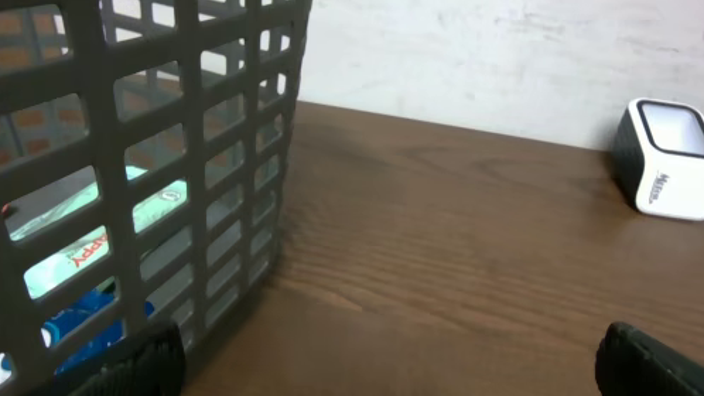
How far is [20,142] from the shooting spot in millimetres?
358

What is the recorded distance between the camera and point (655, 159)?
0.43 meters

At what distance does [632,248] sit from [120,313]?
412mm

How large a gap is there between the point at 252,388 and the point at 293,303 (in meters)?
0.07

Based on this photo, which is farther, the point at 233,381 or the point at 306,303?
the point at 306,303

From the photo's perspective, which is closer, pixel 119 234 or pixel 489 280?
pixel 119 234

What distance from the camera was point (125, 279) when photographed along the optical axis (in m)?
0.17

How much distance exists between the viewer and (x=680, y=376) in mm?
67

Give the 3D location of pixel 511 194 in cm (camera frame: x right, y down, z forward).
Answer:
(16.6, -0.4, 46.8)

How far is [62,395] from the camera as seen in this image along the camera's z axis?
7.0 centimetres

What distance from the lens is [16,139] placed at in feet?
1.17

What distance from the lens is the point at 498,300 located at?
342 mm

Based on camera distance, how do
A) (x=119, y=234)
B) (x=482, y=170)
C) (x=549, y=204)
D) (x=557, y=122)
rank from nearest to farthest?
(x=119, y=234) → (x=549, y=204) → (x=482, y=170) → (x=557, y=122)

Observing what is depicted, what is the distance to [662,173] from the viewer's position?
42.9 centimetres

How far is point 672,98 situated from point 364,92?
382mm

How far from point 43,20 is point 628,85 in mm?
585

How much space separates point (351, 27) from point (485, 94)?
0.620ft

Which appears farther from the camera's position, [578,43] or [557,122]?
[557,122]

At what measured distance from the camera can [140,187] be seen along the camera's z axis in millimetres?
164

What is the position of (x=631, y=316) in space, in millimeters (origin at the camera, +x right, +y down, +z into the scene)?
(214, 90, 336)

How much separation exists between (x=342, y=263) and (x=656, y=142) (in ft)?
1.16

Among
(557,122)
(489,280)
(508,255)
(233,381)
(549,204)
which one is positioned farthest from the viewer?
(557,122)

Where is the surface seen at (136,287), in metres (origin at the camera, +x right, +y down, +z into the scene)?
(-0.082, 0.034, 0.182)
